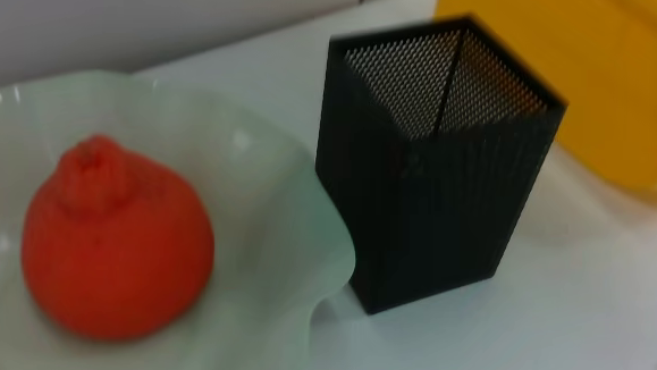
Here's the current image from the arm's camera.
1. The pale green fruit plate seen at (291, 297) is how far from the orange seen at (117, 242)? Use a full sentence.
The distance of the orange from the pale green fruit plate is about 7.3 centimetres.
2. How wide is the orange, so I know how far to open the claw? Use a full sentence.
For the orange, the width is 7.8 centimetres.
